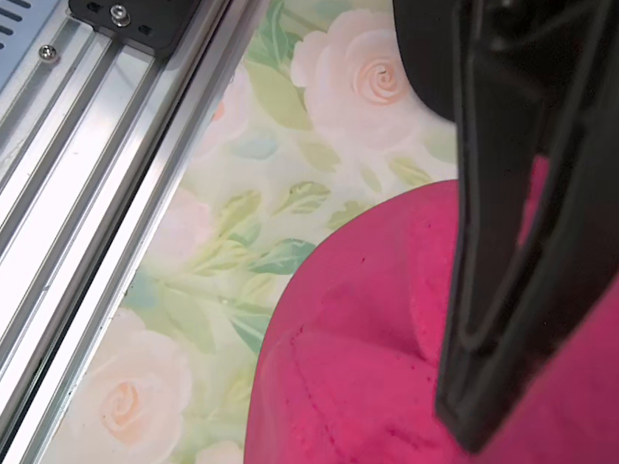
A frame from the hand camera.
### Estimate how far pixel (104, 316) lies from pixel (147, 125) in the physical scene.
11.8cm.

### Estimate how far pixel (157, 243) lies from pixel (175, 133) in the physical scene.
7.2cm.

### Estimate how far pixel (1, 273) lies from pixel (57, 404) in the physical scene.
7.9cm.

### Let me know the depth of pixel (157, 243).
32.4cm.

